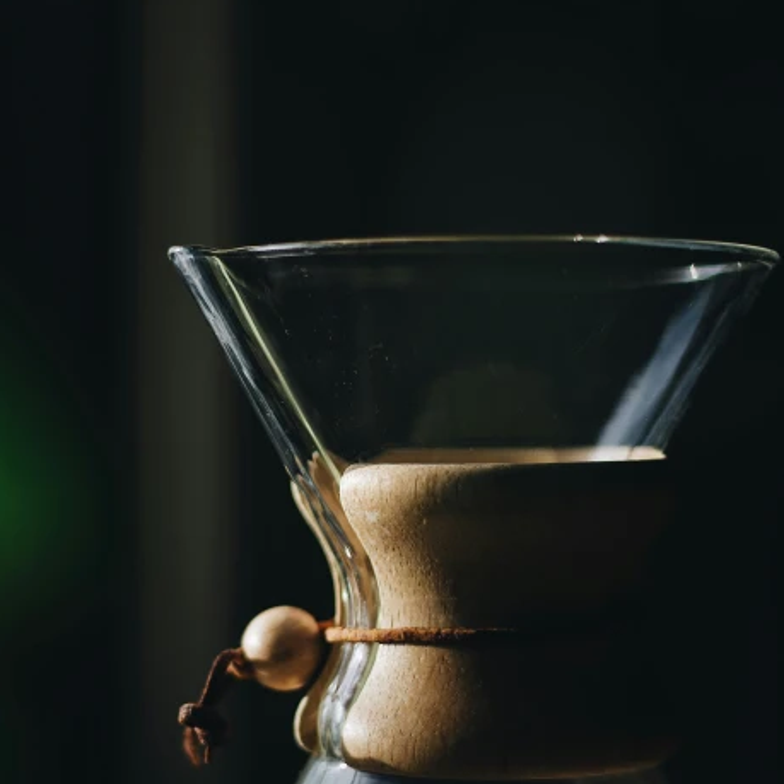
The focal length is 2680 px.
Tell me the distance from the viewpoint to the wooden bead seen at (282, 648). Depth: 24.2 in.
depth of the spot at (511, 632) It's 22.4 in away.
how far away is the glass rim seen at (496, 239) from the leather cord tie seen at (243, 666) It comes to 4.8 in.
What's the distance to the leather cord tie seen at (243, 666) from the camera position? Somewhere near 24.5 in.
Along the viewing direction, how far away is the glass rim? Close to 22.1 in.
